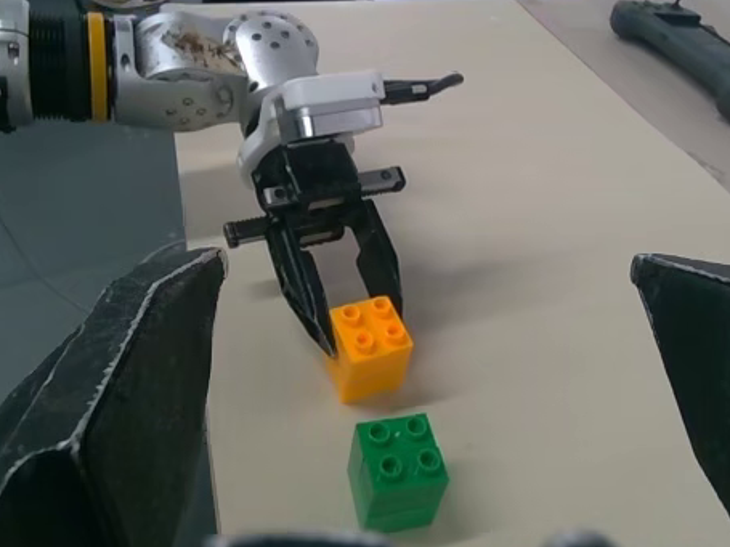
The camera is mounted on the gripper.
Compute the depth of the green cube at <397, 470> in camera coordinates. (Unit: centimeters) 23.5 centimeters
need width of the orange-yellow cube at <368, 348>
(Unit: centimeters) 4.1 centimeters
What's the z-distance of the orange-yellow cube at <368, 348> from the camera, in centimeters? 28.1 centimeters
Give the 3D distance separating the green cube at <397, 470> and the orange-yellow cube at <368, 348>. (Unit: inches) 2.3 inches
